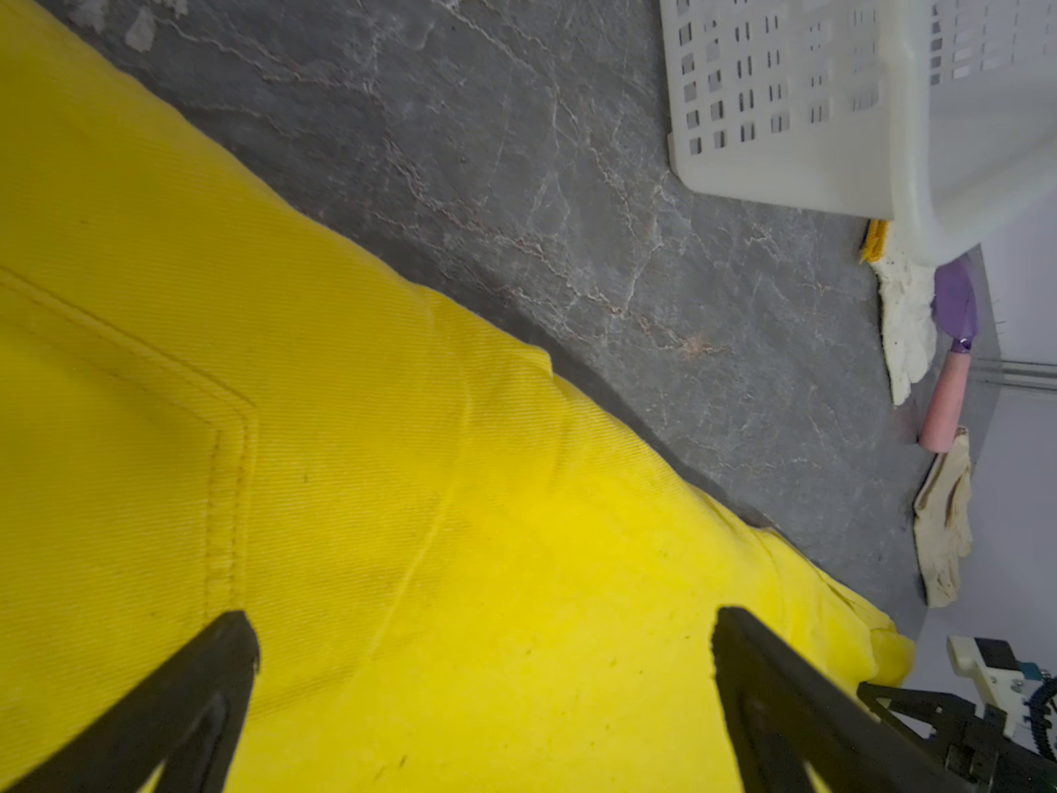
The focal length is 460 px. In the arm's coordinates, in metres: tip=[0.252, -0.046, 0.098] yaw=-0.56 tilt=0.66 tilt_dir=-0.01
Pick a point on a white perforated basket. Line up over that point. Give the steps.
White perforated basket: at (904, 98)
Spot straight below the gripper: (358, 518)
Gap right in the picture ≈ 0.128 m
Gap up in the picture ≈ 0.116 m
Picture right, in the arm's axes = (cos(yaw), sin(yaw)) = (cos(-0.56), sin(-0.56)) = (0.847, -0.531)
Picture up, in the arm's axes = (-sin(yaw), cos(yaw)) = (0.531, 0.847)
Move = gap right × picture right + gap up × picture up = 0.128 × (0.847, -0.531) + 0.116 × (0.531, 0.847) = (0.170, 0.030) m
New position = tip + move = (0.252, -0.046) + (0.170, 0.030) = (0.422, -0.016) m
Distance to move = √(0.170² + 0.030²) = 0.173 m
Lined up before moving (within 0.02 m)? 0.173 ≥ 0.02, so no
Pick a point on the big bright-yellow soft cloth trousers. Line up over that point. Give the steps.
Big bright-yellow soft cloth trousers: at (150, 416)
Spot straight below the gripper: (358, 518)
Gap right in the picture ≈ -0.052 m
Gap up in the picture ≈ 0.038 m
Picture right, in the arm's axes = (cos(yaw), sin(yaw)) = (cos(-0.56), sin(-0.56)) = (0.847, -0.531)
Picture up, in the arm's axes = (-sin(yaw), cos(yaw)) = (0.531, 0.847)
Move = gap right × picture right + gap up × picture up = -0.052 × (0.847, -0.531) + 0.038 × (0.531, 0.847) = (-0.024, 0.060) m
New position = tip + move = (0.252, -0.046) + (-0.024, 0.060) = (0.228, 0.014) m
Distance to move = √((-0.024)² + 0.060²) = 0.065 m
Lined up before moving (within 0.02 m)? 0.065 ≥ 0.02, so no
